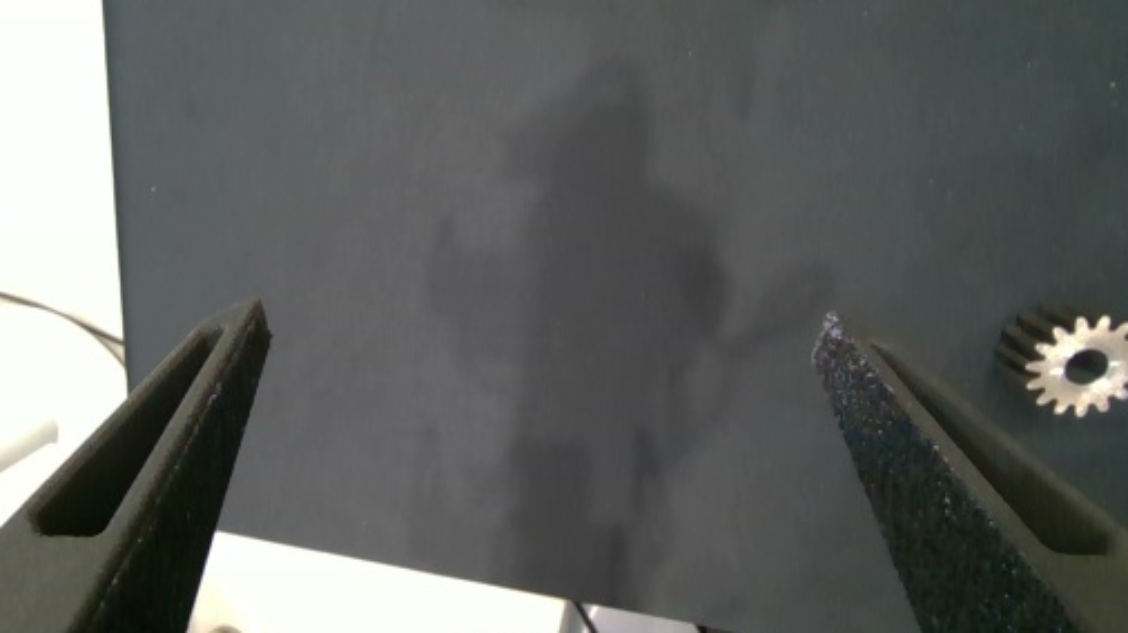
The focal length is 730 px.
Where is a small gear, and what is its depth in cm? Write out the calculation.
Pixel: (1073, 355)
Edges: (1065, 414), (1080, 315)
Size in pixels = sqrt((1080 - 1065)^2 + (414 - 315)^2) = 100 px
True size ≈ 4.1 cm
Depth = focal length * true size / size in pixels = 730 * 4.1 / 100 = 29.9 cm
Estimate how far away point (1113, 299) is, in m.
0.30
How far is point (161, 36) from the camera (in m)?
0.32
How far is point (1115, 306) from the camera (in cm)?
29.8
